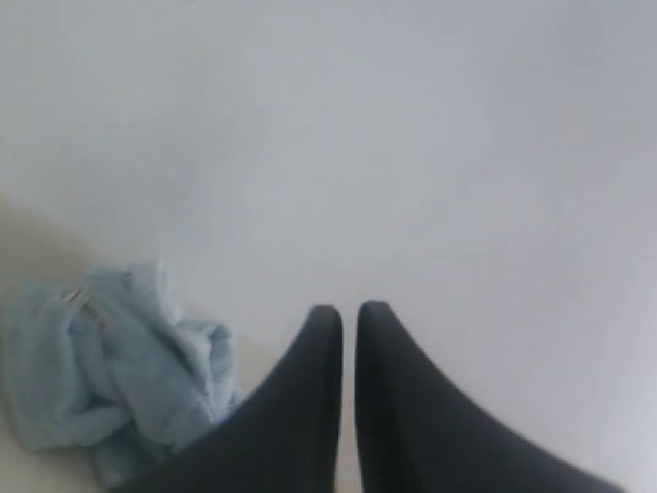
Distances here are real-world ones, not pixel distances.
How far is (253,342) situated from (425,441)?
0.799 metres

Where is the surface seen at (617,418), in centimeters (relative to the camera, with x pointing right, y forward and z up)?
(53.0, 110.8, -31.4)

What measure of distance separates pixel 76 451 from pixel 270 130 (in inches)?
15.05

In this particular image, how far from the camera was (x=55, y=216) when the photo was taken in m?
0.694

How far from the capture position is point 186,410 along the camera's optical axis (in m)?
0.466

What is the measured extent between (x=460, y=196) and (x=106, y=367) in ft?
1.654

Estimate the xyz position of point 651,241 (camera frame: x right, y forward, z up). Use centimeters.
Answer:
(49.1, 90.2, 0.8)

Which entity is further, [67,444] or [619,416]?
[619,416]

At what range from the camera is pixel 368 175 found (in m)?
0.749

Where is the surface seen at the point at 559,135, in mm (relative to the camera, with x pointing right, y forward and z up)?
(301, 770, 145)

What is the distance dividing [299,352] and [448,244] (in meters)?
0.753

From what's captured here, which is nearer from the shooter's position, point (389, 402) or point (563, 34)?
point (389, 402)

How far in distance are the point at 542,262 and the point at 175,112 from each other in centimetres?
55.6

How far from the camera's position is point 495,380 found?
3.257 feet

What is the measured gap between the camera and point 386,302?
2.836 feet

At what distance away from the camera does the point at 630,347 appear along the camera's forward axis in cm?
101.3

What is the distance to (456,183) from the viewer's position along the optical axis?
2.555 ft

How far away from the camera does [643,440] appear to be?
1164 mm

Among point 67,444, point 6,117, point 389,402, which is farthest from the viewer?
point 6,117

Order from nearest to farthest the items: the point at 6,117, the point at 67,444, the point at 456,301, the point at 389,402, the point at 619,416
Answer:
1. the point at 389,402
2. the point at 67,444
3. the point at 6,117
4. the point at 456,301
5. the point at 619,416

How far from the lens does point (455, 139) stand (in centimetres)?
74.4

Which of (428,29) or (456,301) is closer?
(428,29)

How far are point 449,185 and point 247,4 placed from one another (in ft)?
1.115
